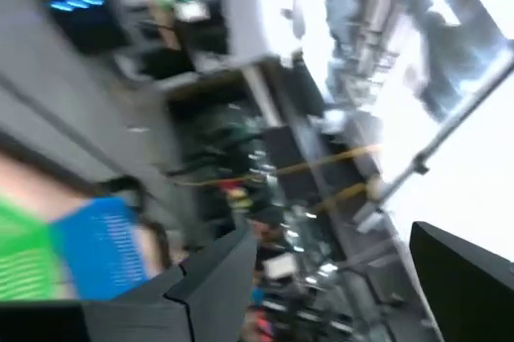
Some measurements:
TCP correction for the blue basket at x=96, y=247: left 276 millimetres / down 162 millimetres
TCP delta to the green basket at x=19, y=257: left 274 millimetres / down 111 millimetres / forward 155 millimetres
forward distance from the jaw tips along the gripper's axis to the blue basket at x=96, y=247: 256 millimetres
